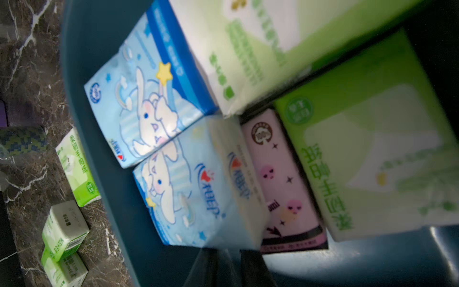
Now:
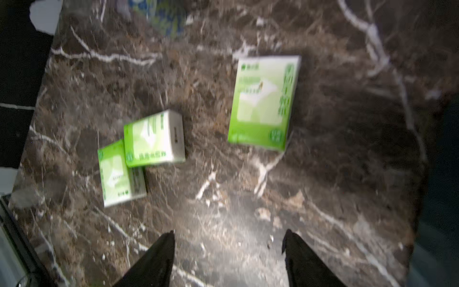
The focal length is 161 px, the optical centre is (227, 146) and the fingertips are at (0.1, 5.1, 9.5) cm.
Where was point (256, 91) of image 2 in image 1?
[68, 165]
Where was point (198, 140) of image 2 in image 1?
[89, 210]
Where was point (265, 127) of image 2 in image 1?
[83, 185]
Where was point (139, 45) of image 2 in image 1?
[36, 166]
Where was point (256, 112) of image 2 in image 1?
[76, 179]
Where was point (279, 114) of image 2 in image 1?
[84, 173]
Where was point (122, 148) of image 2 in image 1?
[47, 251]
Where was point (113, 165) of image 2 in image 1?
[49, 267]
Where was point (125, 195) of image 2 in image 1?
[63, 285]
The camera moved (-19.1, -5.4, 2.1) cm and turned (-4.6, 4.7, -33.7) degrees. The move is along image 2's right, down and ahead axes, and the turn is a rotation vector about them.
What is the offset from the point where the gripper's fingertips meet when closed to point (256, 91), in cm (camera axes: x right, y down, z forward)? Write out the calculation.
Match in image 1: (68, 165)
Lens distortion: small
Without the rotation = (68, 165) rotated by (4.6, -4.7, 33.7) degrees = (59, 49)
Disparity in x = 59 - 256 = -197 px
Pixels from centre = 59 - 227 = -168 px
Depth = (focal length * move right - pixels from centre * move ahead) / disparity = (161 * (-19.1) - (-168) * 2.1) / (-197) = (-3075.1 - (-352.8)) / (-197) = -2722.3 / (-197) = 13.8 cm
Right of the camera ≈ 2.5 cm
Down from the camera ≈ -4.5 cm
Offset = (right, down, depth) - fingertips = (2.5, -4.5, 13.8) - (0.1, 5.1, 9.5) = (2.4, -9.6, 4.3) cm
If I closed now, would that point be between the fingertips? no
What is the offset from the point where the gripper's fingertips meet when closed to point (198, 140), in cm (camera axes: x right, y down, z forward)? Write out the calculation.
Match in image 1: (89, 210)
Lens distortion: small
Without the rotation = (89, 210) rotated by (4.6, -4.7, 33.7) degrees = (56, 104)
Disparity in x = 56 - 198 = -142 px
Pixels from centre = 56 - 227 = -171 px
Depth = (focal length * move right - pixels from centre * move ahead) / disparity = (161 * (-19.1) - (-171) * 2.1) / (-142) = (-3075.1 - (-359.1)) / (-142) = -2716 / (-142) = 19.1 cm
Right of the camera = (x - centre x) * depth / focal length = (198 - 227) * 19.1 / 161 = -3.4 cm
Down from the camera = (y - centre y) * depth / focal length = (140 - 146) * 19.1 / 161 = -0.7 cm
Offset = (right, down, depth) - fingertips = (-3.4, -0.7, 19.1) - (0.1, 5.1, 9.5) = (-3.5, -5.8, 9.6) cm
If I closed now, would that point be between the fingertips? no
